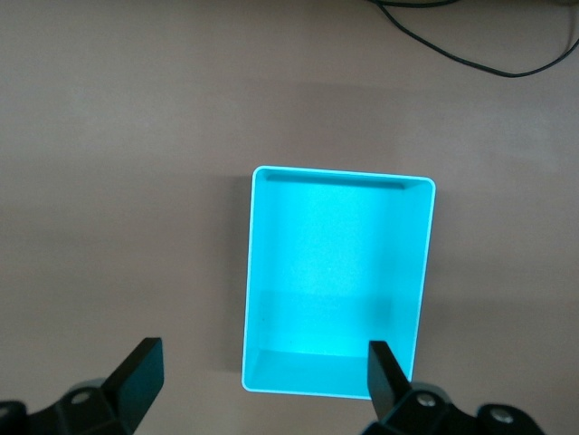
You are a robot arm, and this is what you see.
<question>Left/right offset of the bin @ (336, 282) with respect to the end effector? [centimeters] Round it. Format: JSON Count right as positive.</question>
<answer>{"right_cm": 9}</answer>
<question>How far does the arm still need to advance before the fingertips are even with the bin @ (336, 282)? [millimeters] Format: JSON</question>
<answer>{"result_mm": 405}</answer>
